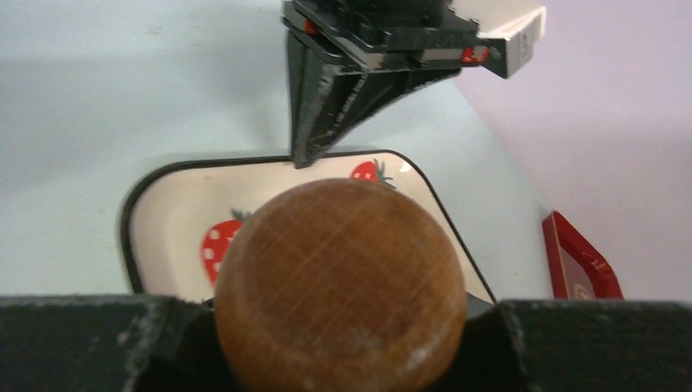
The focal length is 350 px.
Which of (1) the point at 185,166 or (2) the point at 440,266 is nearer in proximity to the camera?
(2) the point at 440,266

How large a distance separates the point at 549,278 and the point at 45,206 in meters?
0.50

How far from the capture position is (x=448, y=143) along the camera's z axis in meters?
0.46

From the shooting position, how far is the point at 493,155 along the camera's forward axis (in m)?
0.54

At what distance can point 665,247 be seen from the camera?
522 mm

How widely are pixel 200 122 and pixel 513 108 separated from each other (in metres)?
0.50

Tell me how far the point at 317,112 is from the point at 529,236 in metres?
0.39

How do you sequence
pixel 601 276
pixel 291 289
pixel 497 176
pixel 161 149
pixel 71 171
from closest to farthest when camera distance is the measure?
pixel 291 289 < pixel 71 171 < pixel 161 149 < pixel 497 176 < pixel 601 276

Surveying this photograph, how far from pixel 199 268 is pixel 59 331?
15.3 cm

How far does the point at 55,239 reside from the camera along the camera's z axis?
6.03 inches

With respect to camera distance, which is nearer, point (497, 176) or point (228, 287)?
point (228, 287)

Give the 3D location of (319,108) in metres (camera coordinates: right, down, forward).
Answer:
(-0.016, -0.049, 0.194)

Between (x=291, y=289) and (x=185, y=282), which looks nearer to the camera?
(x=291, y=289)

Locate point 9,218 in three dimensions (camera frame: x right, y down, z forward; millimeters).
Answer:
(-144, 9, 147)

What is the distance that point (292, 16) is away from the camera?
0.19m

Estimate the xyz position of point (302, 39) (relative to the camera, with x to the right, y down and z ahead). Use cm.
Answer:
(-2.5, -8.6, 19.0)

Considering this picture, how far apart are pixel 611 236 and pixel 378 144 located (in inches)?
17.92

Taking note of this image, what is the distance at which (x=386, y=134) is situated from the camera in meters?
0.38

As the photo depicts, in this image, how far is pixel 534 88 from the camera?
0.54m

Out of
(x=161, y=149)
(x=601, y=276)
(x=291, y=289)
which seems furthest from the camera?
(x=601, y=276)

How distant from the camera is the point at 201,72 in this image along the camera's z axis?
257 millimetres

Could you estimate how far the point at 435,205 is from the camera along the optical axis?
0.34 meters

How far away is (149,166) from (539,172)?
0.58 metres
